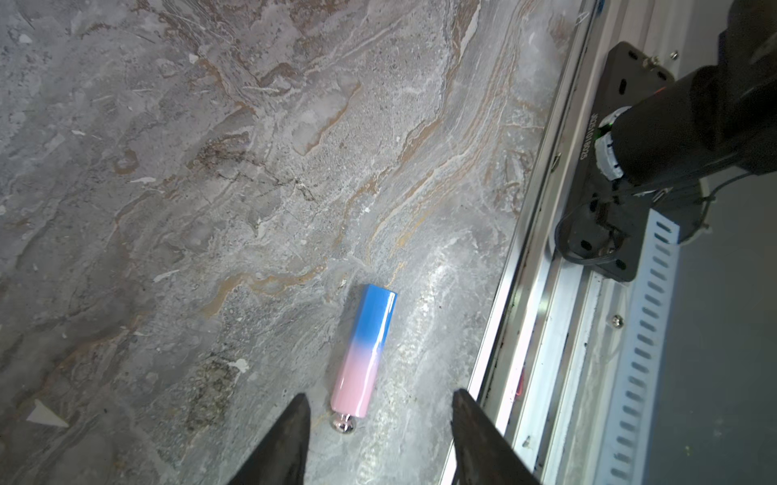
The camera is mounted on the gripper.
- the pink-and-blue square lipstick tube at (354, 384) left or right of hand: left
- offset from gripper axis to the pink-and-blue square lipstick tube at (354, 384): left by 15 millimetres, down by 44 millimetres
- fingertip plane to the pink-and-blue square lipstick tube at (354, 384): 40 millimetres
